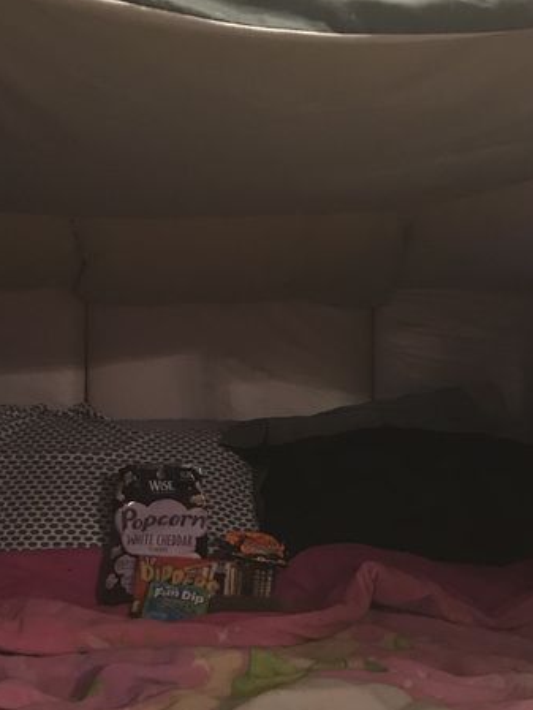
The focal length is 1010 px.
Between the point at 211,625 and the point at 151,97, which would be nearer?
the point at 151,97

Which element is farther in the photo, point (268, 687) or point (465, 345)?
point (465, 345)

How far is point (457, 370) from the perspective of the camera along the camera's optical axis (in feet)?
6.24

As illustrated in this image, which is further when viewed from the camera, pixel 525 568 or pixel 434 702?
pixel 525 568

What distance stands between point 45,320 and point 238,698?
3.00 ft

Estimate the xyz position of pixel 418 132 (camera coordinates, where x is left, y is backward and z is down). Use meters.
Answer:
(-0.18, -1.27, -0.26)

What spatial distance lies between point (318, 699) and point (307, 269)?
34.1 inches

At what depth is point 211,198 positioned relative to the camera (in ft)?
5.03

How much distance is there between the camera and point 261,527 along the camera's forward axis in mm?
1634

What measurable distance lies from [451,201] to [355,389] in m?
0.40

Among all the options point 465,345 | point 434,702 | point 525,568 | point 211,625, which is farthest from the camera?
point 465,345

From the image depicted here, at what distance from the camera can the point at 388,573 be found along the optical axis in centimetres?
145

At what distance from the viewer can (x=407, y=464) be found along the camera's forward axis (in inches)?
65.3

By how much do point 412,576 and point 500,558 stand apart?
22 cm

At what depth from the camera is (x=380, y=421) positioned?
176 cm

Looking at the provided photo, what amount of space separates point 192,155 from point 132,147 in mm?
82

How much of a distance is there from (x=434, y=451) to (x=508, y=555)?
8.1 inches

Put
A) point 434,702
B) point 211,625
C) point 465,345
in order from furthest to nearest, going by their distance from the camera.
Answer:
1. point 465,345
2. point 211,625
3. point 434,702

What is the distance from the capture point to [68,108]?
1.16 metres

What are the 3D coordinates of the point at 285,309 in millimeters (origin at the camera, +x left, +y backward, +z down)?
(-33, -1886, -79)

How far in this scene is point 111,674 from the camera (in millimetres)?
1153

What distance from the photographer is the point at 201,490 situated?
1585 mm

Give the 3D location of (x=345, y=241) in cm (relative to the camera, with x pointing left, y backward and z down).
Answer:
(-13, -173, -18)
